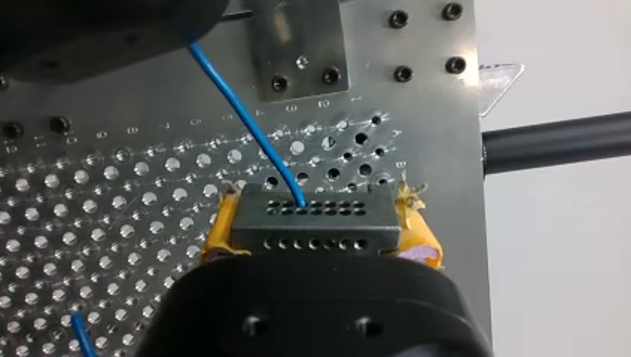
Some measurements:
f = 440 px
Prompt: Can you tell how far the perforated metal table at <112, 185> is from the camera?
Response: Approximately 293 millimeters.

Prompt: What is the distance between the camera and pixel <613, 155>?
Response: Approximately 309 millimeters.

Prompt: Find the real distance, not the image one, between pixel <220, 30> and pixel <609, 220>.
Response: Approximately 304 millimeters.

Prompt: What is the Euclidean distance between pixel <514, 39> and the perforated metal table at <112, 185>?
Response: Approximately 280 millimeters.

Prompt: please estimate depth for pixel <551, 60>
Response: Approximately 297 millimeters.

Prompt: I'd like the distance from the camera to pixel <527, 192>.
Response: Approximately 325 millimeters.

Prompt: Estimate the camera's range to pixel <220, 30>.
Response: Approximately 265 millimeters.

